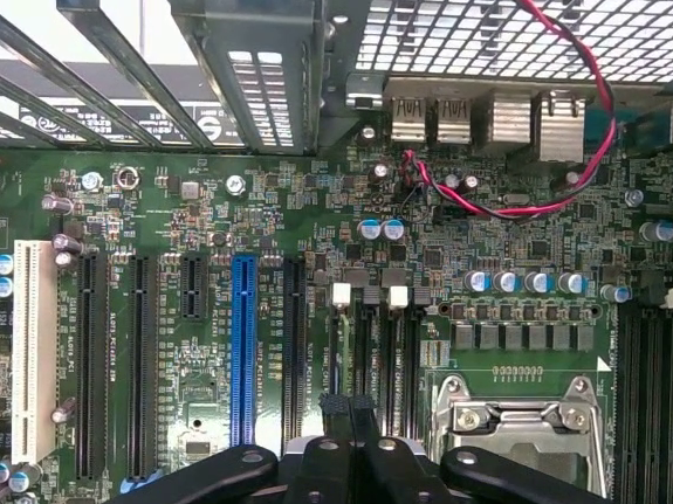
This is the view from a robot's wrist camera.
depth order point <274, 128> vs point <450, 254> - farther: point <450, 254>
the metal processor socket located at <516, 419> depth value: 19.1 cm
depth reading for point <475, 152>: 19.0 cm
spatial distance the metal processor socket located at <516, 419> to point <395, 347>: 5.9 cm
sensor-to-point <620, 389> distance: 20.0 cm
